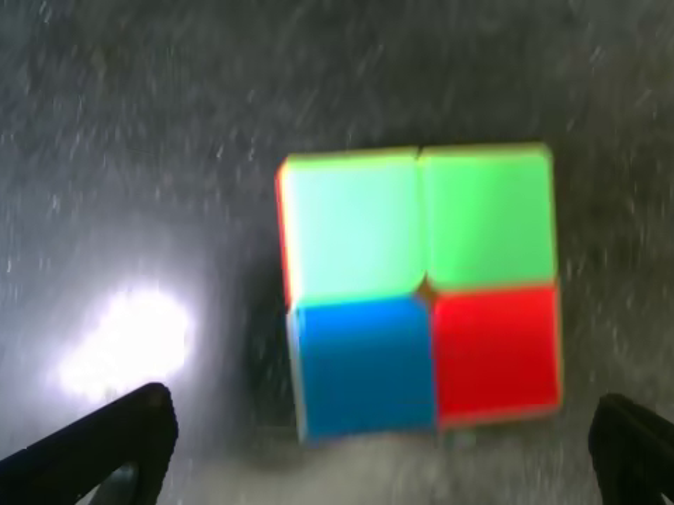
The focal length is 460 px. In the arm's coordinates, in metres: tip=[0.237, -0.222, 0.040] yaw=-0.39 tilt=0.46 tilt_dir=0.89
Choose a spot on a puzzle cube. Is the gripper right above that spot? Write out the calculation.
Puzzle cube: pixel (420, 286)
Spot straight below the gripper: (385, 397)
Error right in the image ≈ 0.004 m
Error up in the image ≈ 0.027 m
Image right, in the arm's axes = (cos(yaw), sin(yaw)) = (cos(-0.39), sin(-0.39)) = (0.925, -0.380)
Image up, in the arm's axes = (-sin(yaw), cos(yaw)) = (0.380, 0.925)
Move = error right * image right + error up * image up = 0.004 * (0.925, -0.380) + 0.027 * (0.380, 0.925) = (0.014, 0.023) m
Goal = tip + move = (0.237, -0.222) + (0.014, 0.023) = (0.251, -0.199) m
Distance to move = sqrt(0.014^2 + 0.023^2) = 0.027 m
Lined up (within 0.02 m)? 0.027 >= 0.02, so no
